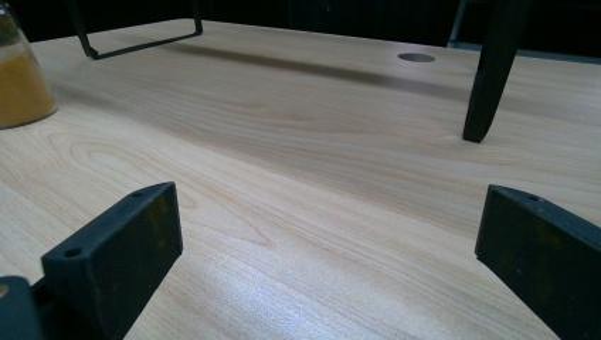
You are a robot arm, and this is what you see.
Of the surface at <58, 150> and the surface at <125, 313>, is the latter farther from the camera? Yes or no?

No.

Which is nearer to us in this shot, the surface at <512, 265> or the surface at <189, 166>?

The surface at <512, 265>.

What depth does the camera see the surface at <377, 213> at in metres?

0.217 m.

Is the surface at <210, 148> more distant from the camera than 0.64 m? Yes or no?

No.

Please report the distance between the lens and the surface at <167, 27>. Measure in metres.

0.782 m.

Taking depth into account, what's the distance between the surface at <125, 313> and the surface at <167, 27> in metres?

0.870 m.

